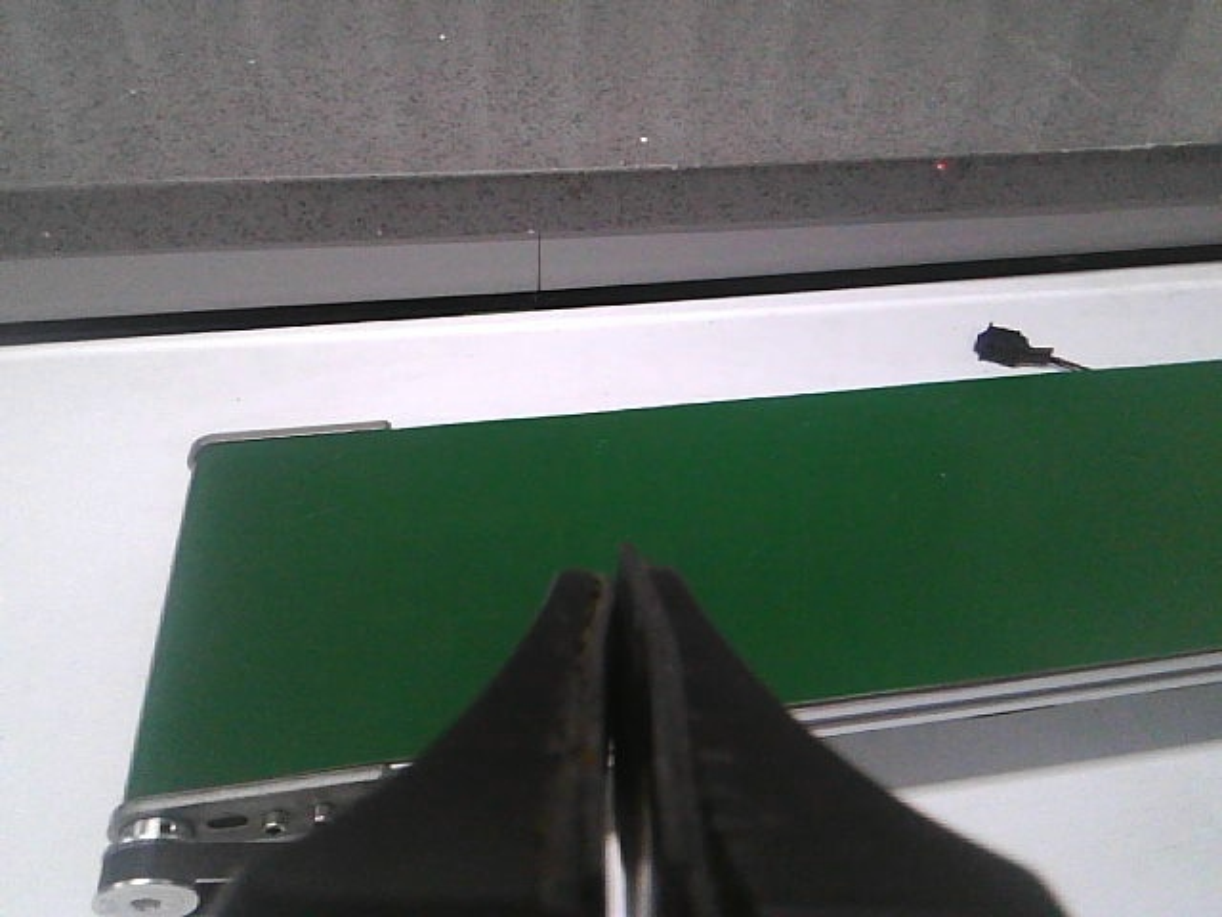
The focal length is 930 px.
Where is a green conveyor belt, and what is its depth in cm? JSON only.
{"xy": [764, 518], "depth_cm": 36.8}
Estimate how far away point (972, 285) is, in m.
0.62
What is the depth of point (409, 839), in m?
0.06
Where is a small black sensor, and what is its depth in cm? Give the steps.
Location: (1003, 344)
Edges: (977, 340), (1077, 363)
Span in the image = √((1077 - 977)² + (363 - 340)²) = 103 px
Physical span ≈ 5.9 cm
Distance from the camera = focal length · physical span / span in the image = 930 · 5.9 / 103 = 53.3 cm
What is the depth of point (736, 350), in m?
0.56
